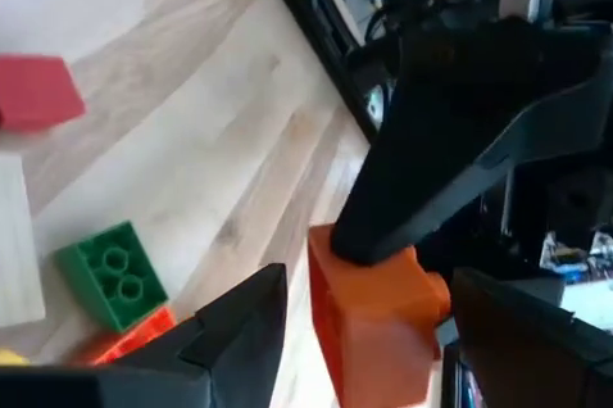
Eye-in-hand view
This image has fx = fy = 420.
> Would the red block at (26,81) be in the half of this photo touching the neighbouring image if the neighbour went on the left?
yes
> In image coordinates where x increases rightward, what sign, negative or positive, does the horizontal displacement from the red block at (26,81) to the orange brick at (378,303) have?
positive
> Reading the picture as a north-up map, is the orange brick at (378,303) further north than the red block at (26,81)?
no
> Viewing this photo on a small screen that starts at the top and scrolls down, which of the red block at (26,81) or the orange brick at (378,303) comes into view last?
the orange brick
